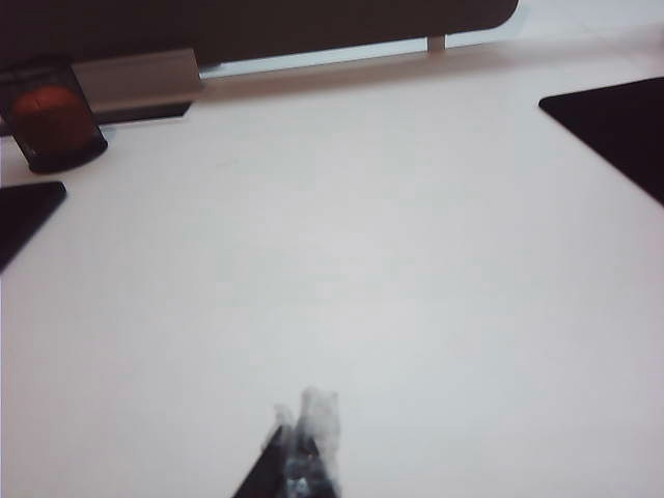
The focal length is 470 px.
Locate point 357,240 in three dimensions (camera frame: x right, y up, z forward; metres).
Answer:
(0.014, 0.005, 0.341)

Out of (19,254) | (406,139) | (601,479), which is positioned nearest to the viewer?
(601,479)

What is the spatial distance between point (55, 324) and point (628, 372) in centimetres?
33.6

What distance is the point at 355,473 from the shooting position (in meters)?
0.21

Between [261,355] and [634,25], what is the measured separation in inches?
26.79

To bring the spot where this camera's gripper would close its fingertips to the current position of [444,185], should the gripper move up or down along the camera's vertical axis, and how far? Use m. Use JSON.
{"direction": "up", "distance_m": 0.088}

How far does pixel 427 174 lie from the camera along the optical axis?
399 millimetres

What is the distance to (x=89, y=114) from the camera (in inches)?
20.31

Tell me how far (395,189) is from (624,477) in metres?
0.25

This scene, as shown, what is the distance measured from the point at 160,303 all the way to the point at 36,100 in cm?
29.5

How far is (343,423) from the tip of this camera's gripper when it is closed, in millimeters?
139

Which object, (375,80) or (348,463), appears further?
(375,80)

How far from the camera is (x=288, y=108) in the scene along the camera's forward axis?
1.850 feet

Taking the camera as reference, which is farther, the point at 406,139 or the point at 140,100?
the point at 140,100

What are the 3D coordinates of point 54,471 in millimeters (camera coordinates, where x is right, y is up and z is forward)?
(-136, -108, 226)

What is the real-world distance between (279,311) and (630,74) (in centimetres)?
46.8

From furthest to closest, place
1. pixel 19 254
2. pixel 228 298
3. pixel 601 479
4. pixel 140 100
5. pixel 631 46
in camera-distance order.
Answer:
pixel 140 100 > pixel 631 46 > pixel 19 254 > pixel 228 298 > pixel 601 479

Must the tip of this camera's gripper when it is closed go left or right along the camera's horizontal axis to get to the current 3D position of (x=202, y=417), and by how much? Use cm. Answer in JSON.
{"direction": "left", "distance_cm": 6.0}

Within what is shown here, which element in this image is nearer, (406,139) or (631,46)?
(406,139)

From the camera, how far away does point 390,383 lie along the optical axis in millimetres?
241

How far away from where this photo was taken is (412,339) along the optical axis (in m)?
0.26

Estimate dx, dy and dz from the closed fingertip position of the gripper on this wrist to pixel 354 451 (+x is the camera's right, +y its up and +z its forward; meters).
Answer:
(0.016, -0.055, 0.119)

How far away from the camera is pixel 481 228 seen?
33.1 cm

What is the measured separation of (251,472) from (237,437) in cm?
2.1

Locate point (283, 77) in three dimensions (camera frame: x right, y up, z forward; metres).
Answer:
(-0.076, 0.238, 0.662)

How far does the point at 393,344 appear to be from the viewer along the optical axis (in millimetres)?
260

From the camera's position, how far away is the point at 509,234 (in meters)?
0.32
